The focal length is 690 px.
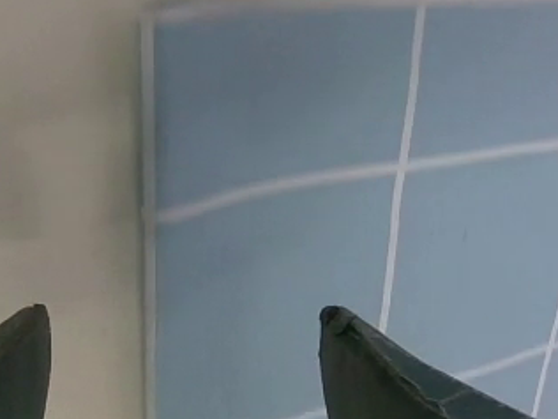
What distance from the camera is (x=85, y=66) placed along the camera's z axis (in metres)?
0.151

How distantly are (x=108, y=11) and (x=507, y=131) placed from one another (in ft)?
0.433

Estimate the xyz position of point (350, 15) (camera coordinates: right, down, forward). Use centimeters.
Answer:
(1.8, -4.9, 18.1)

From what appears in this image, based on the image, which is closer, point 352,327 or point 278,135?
point 352,327

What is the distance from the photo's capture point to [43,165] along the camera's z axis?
0.502 ft

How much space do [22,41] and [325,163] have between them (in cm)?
8.7

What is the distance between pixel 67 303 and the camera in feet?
0.550

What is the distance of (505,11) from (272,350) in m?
0.118

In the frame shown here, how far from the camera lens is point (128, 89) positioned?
15.7 cm

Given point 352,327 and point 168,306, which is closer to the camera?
point 352,327

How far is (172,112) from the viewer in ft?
0.541

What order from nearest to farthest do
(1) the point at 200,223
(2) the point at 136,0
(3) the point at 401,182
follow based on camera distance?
(2) the point at 136,0, (1) the point at 200,223, (3) the point at 401,182

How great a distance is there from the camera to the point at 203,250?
0.599 ft

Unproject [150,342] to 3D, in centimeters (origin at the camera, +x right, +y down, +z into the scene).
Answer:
(-3.5, 3.6, 18.3)

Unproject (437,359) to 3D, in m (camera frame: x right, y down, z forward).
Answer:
(0.054, 0.052, 0.246)

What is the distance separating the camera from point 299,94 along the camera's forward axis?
181mm

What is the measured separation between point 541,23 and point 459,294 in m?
0.088

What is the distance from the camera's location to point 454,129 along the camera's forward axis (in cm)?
21.3

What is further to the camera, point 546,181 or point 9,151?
point 546,181

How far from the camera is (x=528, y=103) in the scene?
0.735 feet

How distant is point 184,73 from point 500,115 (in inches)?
4.17

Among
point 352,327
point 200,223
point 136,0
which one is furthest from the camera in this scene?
point 200,223

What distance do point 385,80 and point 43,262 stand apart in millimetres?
103
